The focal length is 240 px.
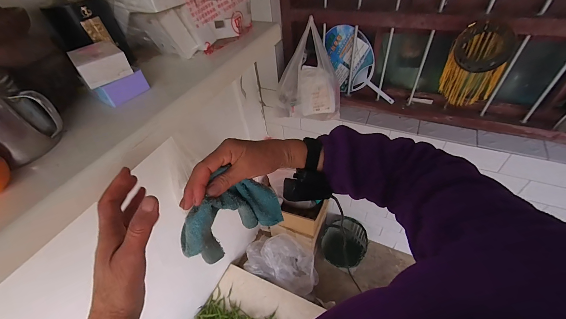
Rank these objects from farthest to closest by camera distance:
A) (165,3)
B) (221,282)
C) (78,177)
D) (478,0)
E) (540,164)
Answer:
1. (221,282)
2. (540,164)
3. (478,0)
4. (165,3)
5. (78,177)

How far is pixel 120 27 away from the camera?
48.9cm

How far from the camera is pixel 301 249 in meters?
1.357

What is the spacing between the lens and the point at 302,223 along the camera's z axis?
130.4 centimetres

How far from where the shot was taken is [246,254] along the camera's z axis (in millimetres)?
1376

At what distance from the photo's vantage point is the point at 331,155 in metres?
0.347

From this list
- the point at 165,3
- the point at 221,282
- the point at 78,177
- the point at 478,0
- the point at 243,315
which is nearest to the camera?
the point at 78,177

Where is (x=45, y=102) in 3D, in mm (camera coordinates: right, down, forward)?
(-295, -71, 304)

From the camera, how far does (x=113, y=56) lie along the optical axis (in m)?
0.368

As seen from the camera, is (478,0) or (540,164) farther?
(540,164)

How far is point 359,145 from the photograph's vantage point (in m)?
0.352

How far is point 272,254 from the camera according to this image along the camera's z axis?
4.238 feet

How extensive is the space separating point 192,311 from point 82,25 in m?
1.204

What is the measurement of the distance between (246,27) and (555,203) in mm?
1243

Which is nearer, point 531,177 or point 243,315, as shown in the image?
point 531,177

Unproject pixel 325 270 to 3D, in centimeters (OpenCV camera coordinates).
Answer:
(25.0, 65.2, 143.8)

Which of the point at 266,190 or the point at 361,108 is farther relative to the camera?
the point at 361,108

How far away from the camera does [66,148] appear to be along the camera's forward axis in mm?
344

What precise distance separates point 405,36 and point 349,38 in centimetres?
20.5

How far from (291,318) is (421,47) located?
1.254 metres

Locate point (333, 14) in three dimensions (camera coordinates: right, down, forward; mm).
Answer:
(193, -550, 928)

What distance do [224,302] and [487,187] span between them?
1.251 metres
